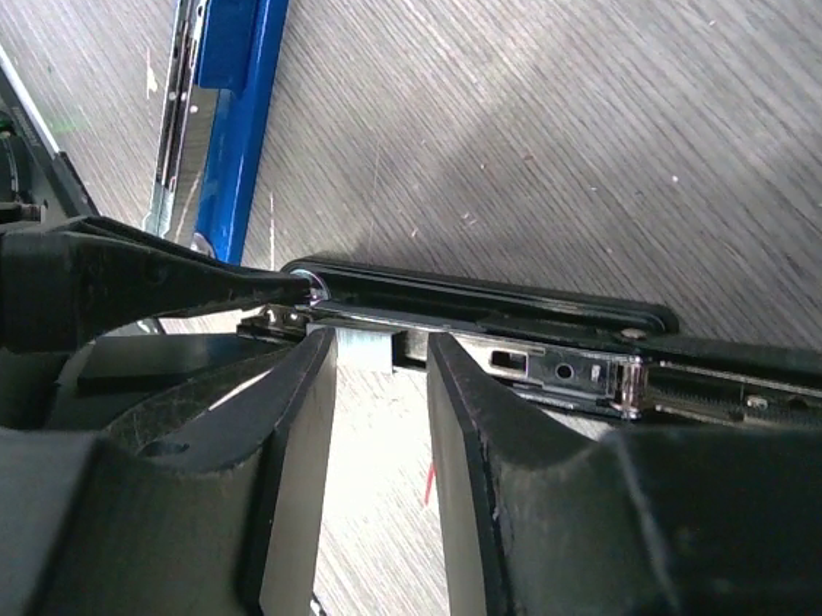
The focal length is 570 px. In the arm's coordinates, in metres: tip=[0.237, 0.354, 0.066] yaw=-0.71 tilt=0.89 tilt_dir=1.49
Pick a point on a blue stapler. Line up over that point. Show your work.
Blue stapler: at (232, 0)
Spot straight below the gripper: (460, 307)
Error right in the picture: about -0.089 m
Error up in the picture: about 0.103 m
Picture right, in the arm's axes = (cos(yaw), sin(yaw)) = (cos(-0.71), sin(-0.71)) = (0.758, -0.652)
Picture up, in the arm's axes = (-sin(yaw), cos(yaw)) = (0.652, 0.758)
Move = error right * picture right + error up * picture up = -0.089 * (0.758, -0.652) + 0.103 * (0.652, 0.758) = (0.000, 0.136) m
Goal = tip + move = (0.237, 0.354) + (0.000, 0.136) = (0.237, 0.490) m
Distance to move = sqrt(0.000^2 + 0.136^2) = 0.136 m
Lined up already (within 0.02 m)? 0.136 >= 0.02, so no
